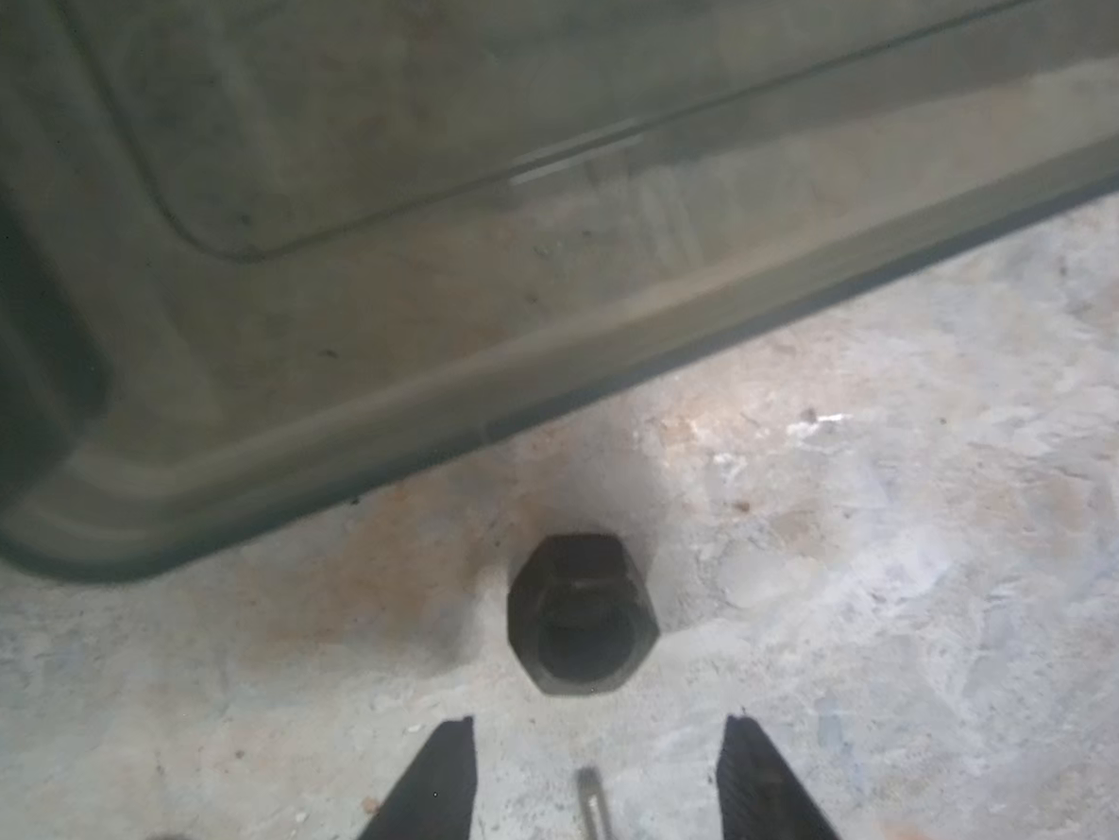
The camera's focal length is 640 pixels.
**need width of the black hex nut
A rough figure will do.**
Approx. 2 centimetres

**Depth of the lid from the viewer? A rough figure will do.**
Approx. 7 centimetres

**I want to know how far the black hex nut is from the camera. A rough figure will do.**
Approx. 9 centimetres

